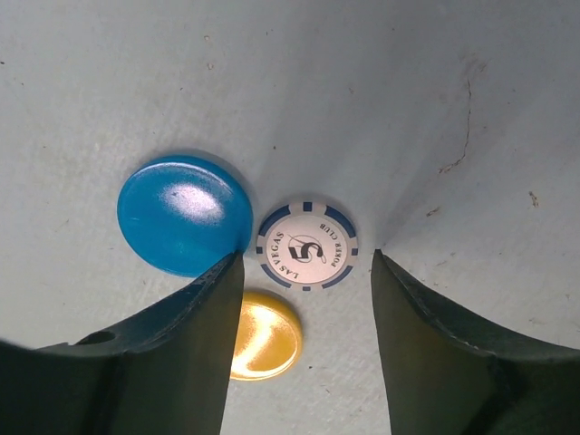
Let me know the depth of point 413,185. (Unit: cm) Answer: 14.1 centimetres
please estimate depth for point 314,155
(Unit: cm) Answer: 13.8 centimetres
Say the depth of point 214,409. (Unit: cm) Answer: 10.6 centimetres
Tell me the distance from the camera to point 62,213. (Unit: cm) Answer: 15.5 centimetres
